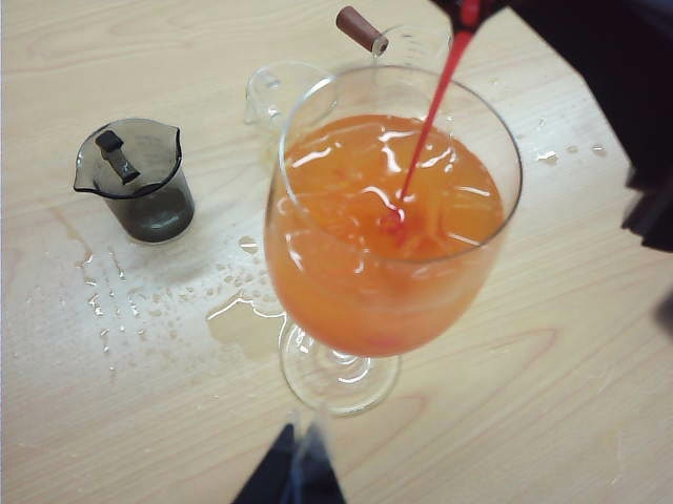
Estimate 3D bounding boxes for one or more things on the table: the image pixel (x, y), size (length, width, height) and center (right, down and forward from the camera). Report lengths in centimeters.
- small dark glass pitcher: [134, 164]; [5.8, 5.7, 6.2]; [-12.4, -4.2, 31.1] cm

